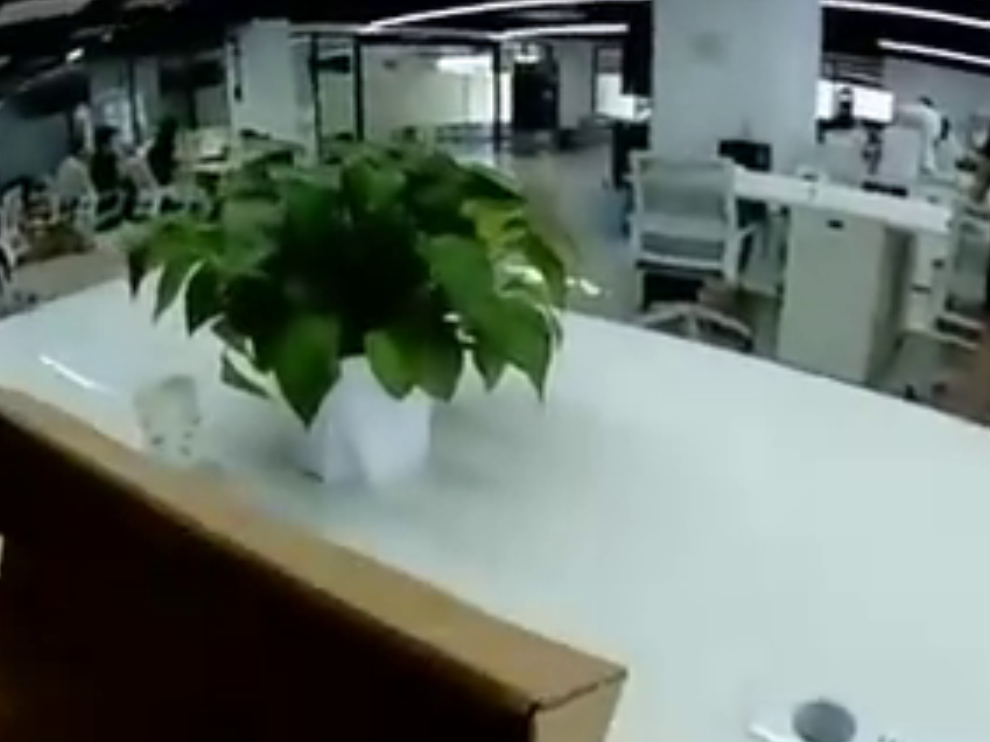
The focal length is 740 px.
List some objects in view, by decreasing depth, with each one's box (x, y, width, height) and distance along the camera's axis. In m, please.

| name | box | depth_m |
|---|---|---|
| white office chair | [630, 150, 122, 196] | 3.074 |
| green potted plant | [129, 144, 441, 339] | 0.544 |

